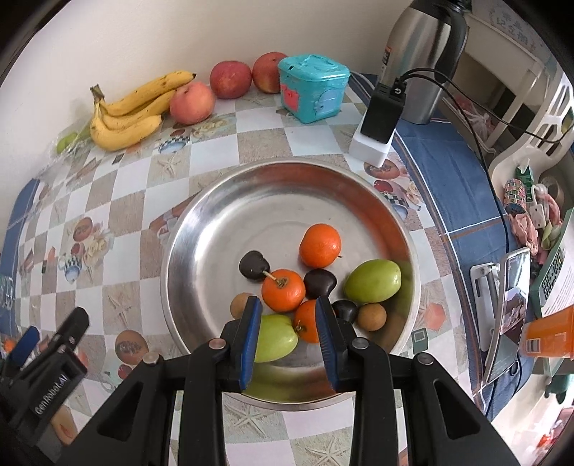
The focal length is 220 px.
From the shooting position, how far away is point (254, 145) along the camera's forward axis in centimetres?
26.7

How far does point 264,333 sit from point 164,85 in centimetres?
40.2

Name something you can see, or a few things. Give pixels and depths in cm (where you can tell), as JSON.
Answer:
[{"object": "green fruit", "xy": [274, 339], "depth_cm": 15.8}, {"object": "steel bowl", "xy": [222, 229], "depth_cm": 22.3}, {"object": "white power adapter", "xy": [369, 153], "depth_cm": 24.5}, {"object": "teal box", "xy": [312, 86], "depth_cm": 22.1}, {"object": "steel kettle", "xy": [420, 54]}, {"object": "orange", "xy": [305, 321], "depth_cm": 16.6}]

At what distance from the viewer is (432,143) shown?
0.932ft

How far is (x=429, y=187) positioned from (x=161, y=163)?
37.5 centimetres

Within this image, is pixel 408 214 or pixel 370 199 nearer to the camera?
pixel 370 199

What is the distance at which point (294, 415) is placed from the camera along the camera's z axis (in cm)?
16.1

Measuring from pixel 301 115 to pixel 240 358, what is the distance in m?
0.307

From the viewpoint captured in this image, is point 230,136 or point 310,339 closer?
point 310,339

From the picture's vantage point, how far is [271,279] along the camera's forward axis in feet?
0.584

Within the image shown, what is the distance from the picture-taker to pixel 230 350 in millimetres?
75

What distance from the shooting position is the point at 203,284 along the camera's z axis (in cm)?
20.3

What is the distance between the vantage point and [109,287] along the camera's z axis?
0.664ft

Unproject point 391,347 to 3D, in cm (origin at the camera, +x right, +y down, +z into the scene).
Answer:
(9.0, 8.5, 15.7)

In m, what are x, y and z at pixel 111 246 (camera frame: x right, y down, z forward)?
(-0.227, 0.000, 0.220)

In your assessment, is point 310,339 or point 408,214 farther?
point 408,214

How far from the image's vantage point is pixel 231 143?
10.61 inches

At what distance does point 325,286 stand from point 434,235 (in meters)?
0.160
